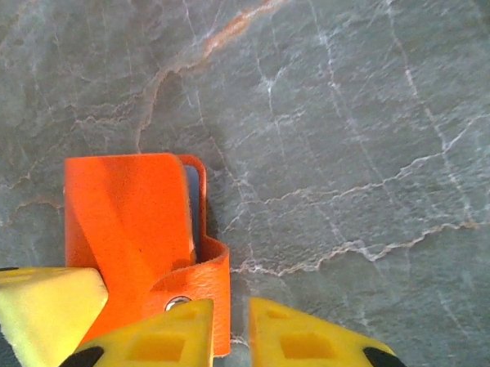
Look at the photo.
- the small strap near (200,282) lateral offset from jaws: 10 millimetres left.
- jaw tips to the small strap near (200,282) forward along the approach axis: 10 millimetres.
